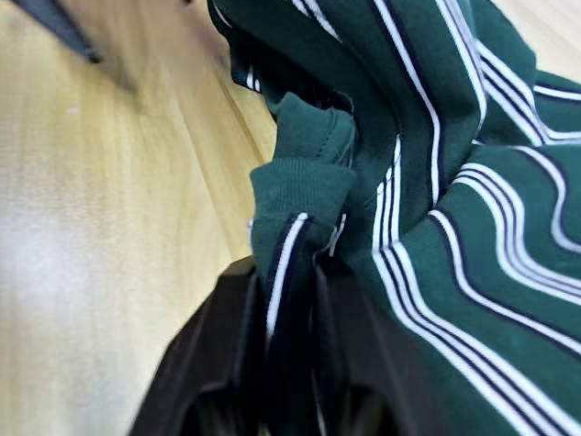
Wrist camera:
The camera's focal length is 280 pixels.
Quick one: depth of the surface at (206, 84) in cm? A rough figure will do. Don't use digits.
Fifteen centimetres

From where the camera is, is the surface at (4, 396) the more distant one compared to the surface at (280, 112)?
Nope

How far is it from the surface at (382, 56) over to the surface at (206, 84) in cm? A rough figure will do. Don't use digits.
Nine centimetres

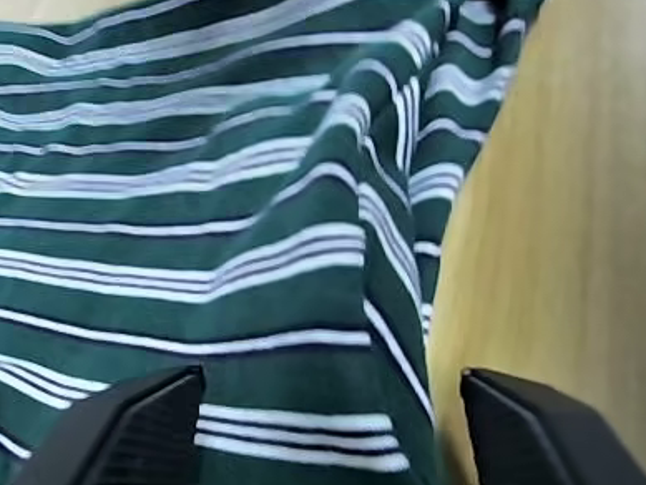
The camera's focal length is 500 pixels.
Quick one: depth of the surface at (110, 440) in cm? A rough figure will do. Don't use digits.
Six centimetres

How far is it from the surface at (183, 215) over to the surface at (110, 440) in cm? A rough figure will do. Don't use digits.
Ten centimetres

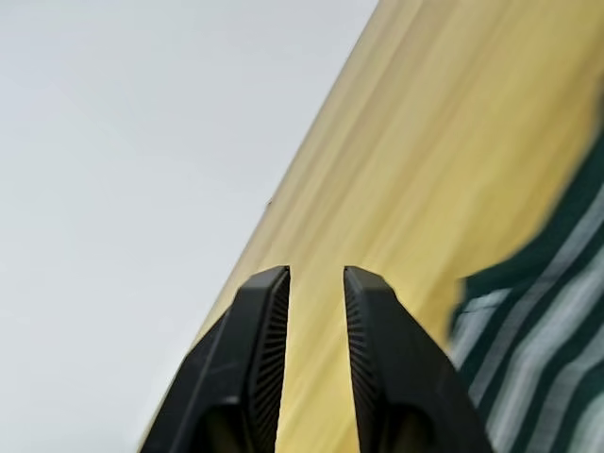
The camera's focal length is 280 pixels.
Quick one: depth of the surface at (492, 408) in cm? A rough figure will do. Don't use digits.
Sixteen centimetres

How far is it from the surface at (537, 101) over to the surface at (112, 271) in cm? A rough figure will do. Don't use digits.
Seventy-three centimetres

